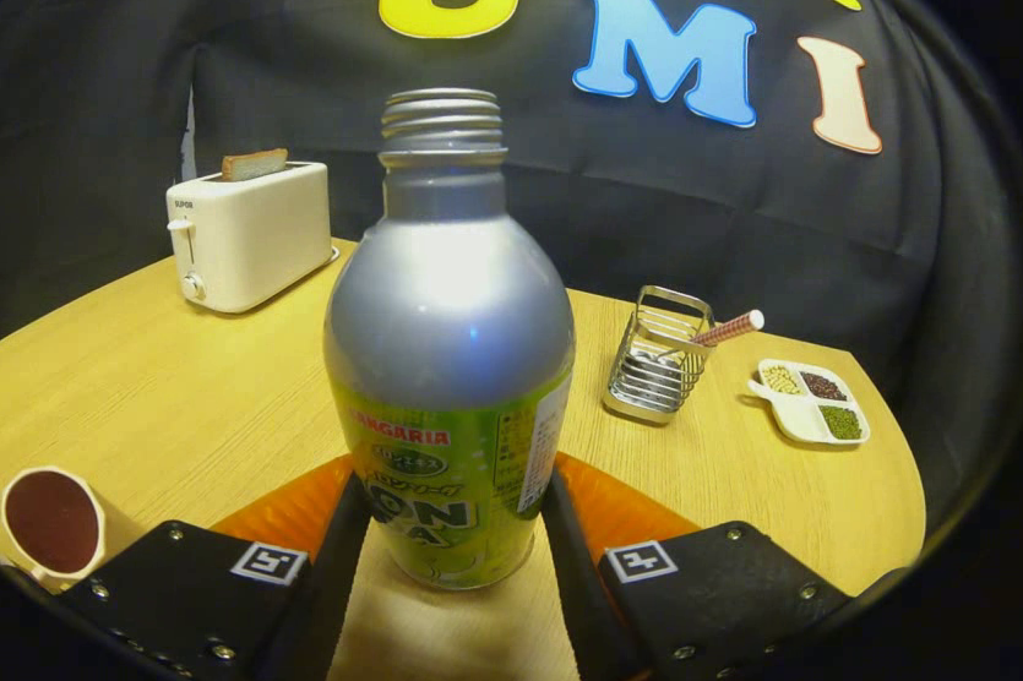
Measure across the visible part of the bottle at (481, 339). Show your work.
Actual span ≈ 5.6 cm
Edge pixels: (324, 339), (575, 339)
Apparent span = 575 − 324 = 251 px
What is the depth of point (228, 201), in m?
0.375
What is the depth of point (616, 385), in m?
0.315
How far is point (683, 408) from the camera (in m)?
0.319
